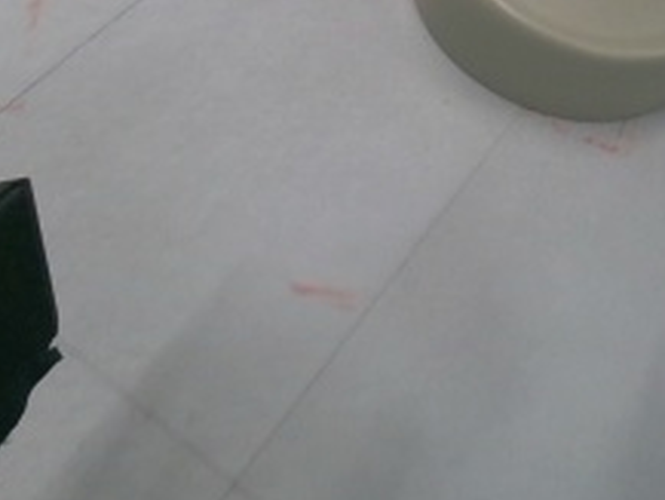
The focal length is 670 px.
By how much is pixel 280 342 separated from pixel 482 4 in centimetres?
9.0

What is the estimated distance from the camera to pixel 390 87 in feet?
0.539

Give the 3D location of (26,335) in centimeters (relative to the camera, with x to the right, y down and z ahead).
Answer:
(-3.5, 1.0, 7.7)

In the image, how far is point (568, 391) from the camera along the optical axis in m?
0.137

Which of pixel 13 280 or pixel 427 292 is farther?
pixel 427 292

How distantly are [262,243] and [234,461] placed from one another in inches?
1.79

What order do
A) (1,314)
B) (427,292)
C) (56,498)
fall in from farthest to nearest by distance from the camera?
1. (427,292)
2. (56,498)
3. (1,314)

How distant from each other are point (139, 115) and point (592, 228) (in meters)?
0.108

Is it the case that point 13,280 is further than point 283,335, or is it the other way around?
point 283,335

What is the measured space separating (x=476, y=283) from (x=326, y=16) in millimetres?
79

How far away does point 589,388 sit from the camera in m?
0.138

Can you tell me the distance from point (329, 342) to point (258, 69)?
7.0 centimetres

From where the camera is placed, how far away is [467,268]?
14.6 centimetres

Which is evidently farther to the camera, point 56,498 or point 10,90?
point 10,90

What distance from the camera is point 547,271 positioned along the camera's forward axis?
148 millimetres

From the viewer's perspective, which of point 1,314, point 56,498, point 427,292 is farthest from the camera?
point 427,292

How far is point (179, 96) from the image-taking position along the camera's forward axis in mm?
157

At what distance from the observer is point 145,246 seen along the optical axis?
0.461ft

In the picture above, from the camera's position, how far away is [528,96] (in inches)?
6.41

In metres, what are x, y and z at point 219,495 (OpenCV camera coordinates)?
(-0.021, 0.045, 0.122)

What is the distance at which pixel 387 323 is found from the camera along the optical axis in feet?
0.457

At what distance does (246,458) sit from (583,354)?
74 mm

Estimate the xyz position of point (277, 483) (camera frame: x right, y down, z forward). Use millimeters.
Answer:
(-10, 44, 124)
